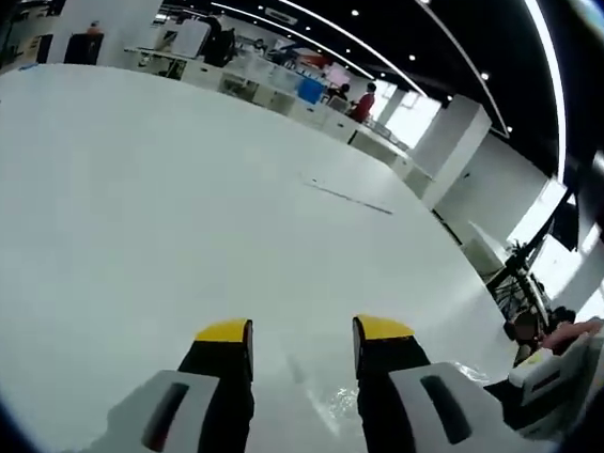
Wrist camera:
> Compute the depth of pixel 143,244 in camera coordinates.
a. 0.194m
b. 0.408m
a.
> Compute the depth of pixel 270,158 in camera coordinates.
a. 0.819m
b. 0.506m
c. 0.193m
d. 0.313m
b.
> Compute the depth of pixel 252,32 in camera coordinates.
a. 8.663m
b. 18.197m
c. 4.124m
c.
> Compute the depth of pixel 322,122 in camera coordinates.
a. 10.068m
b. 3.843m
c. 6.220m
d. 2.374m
d.
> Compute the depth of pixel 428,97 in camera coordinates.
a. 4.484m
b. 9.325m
a.
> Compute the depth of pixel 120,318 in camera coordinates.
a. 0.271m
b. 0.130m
b.
